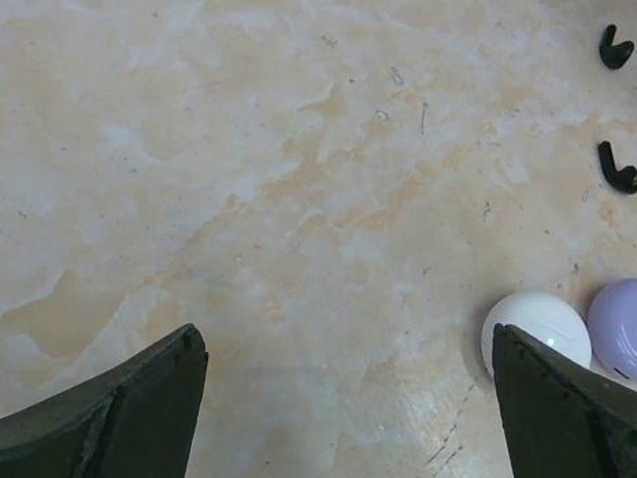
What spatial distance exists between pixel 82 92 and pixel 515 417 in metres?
0.214

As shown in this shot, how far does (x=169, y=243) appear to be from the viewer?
22.1 centimetres

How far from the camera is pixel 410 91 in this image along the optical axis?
0.274 metres

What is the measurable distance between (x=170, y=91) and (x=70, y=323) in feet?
0.360

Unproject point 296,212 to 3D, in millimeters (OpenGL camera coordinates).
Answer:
(-9, 11, -237)

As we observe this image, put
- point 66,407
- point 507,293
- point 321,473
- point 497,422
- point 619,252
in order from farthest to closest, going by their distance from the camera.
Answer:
point 619,252
point 507,293
point 497,422
point 321,473
point 66,407

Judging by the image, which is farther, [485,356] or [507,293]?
[507,293]

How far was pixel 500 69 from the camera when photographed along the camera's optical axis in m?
0.292

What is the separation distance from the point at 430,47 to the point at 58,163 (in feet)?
0.626

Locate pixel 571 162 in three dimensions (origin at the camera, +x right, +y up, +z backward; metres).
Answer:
(0.135, 0.041, -0.281)

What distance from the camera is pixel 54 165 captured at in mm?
223

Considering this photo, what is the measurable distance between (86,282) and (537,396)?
0.169 metres

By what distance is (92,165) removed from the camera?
0.226 m

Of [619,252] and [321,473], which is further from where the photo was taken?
[619,252]

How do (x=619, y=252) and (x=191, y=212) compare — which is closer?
(x=191, y=212)

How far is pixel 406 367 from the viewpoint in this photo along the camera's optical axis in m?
0.223

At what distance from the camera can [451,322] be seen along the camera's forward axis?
0.768 ft

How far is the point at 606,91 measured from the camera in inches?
11.99

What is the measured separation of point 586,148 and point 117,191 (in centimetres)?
23.9

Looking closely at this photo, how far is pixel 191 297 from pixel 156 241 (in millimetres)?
27

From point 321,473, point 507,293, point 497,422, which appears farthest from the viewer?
point 507,293

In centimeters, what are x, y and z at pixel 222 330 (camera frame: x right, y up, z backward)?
(-3.8, -3.7, -21.3)

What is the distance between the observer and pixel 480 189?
0.860 feet
